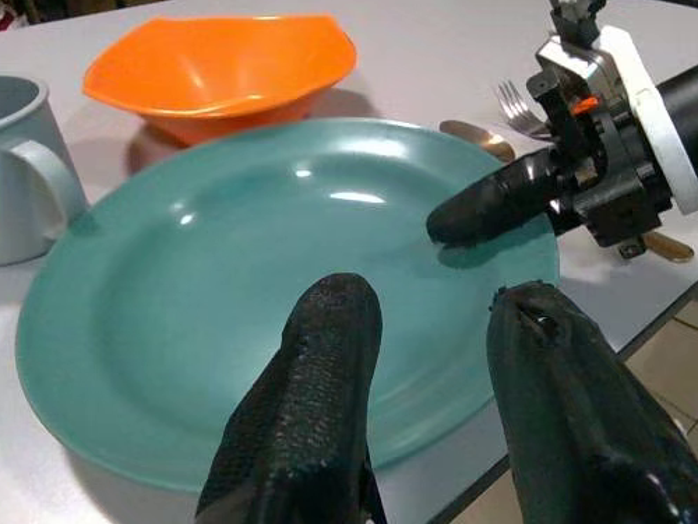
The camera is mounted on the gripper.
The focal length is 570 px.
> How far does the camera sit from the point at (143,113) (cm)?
roughly 31.2 centimeters
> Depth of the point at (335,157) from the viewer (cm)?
roughly 31.5 centimeters
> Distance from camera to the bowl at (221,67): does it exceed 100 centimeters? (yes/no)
no
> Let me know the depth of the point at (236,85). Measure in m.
roughly 0.433 meters
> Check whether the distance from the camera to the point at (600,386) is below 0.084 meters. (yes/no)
yes
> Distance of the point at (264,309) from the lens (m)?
roughly 0.259 meters
